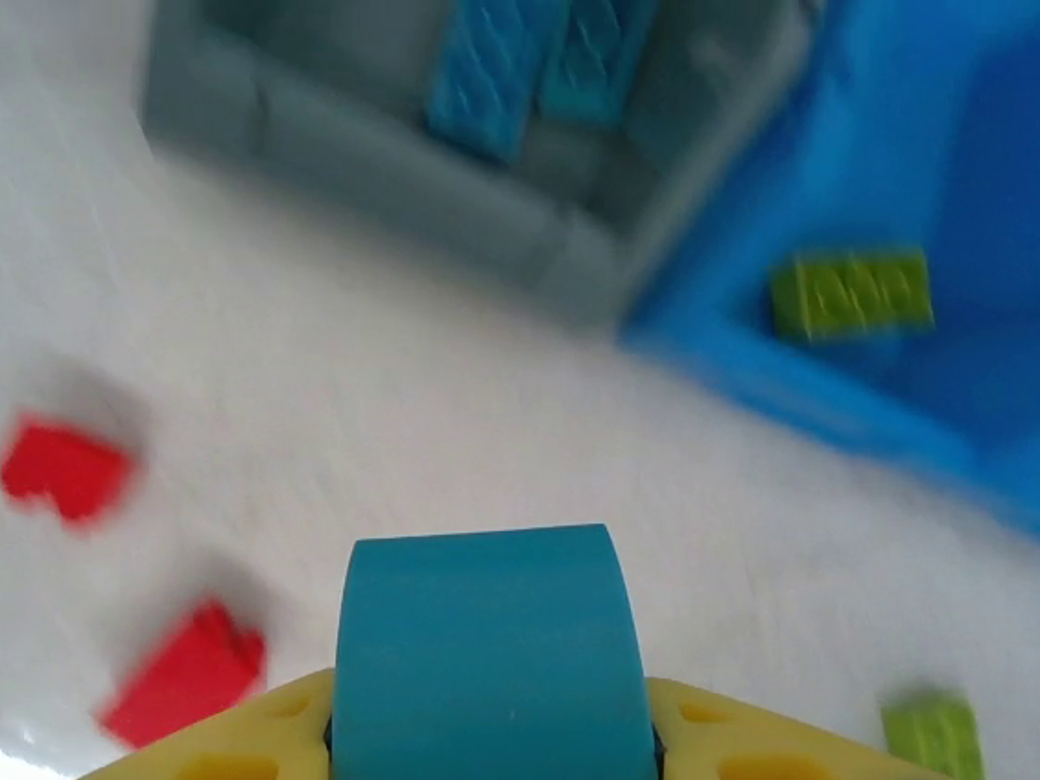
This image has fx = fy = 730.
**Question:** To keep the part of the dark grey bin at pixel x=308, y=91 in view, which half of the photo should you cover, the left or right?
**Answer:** Right.

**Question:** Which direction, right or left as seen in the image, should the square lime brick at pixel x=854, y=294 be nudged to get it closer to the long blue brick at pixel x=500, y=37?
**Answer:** Left.

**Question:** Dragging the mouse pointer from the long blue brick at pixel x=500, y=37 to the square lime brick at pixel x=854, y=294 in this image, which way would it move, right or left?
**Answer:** Right.

